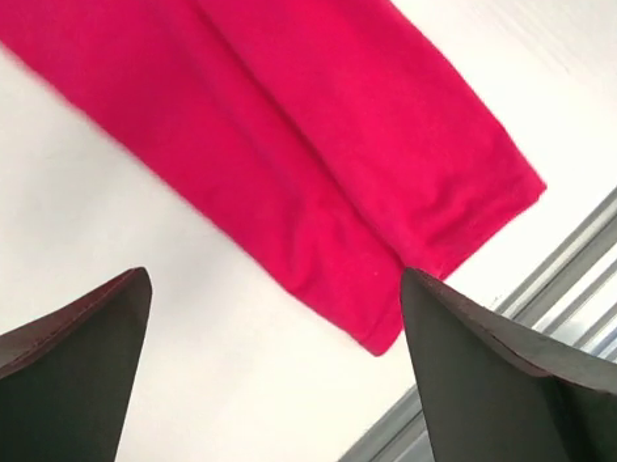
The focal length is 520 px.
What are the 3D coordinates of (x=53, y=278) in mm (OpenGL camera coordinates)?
(-186, -34, -364)

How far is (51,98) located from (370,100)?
0.705ft

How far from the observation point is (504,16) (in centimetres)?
35.7

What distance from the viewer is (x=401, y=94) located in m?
0.36

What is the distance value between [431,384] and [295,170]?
0.26 meters

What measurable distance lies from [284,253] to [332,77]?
129 millimetres

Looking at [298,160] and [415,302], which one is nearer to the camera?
[415,302]

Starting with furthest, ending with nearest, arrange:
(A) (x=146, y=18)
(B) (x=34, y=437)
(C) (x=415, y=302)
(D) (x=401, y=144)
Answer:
(D) (x=401, y=144)
(A) (x=146, y=18)
(C) (x=415, y=302)
(B) (x=34, y=437)

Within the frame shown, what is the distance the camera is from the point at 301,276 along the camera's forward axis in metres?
0.39

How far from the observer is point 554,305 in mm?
423

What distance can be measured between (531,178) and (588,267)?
0.312 ft

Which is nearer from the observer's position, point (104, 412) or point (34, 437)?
point (34, 437)

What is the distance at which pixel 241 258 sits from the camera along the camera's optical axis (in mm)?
379

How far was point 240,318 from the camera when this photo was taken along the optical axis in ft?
1.29

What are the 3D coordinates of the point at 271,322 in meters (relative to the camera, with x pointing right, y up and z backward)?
(-0.029, -0.070, -0.397)

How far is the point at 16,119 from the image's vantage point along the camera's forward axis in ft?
1.08

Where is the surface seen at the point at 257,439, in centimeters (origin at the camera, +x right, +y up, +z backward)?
(-4.3, -17.2, -42.5)

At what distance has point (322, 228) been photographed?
1.238 ft

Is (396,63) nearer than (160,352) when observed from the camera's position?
Yes

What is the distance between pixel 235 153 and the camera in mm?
355

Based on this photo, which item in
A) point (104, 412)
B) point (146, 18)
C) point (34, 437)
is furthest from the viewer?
point (146, 18)

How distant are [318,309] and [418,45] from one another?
20.3 cm

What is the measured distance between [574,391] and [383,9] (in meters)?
0.32
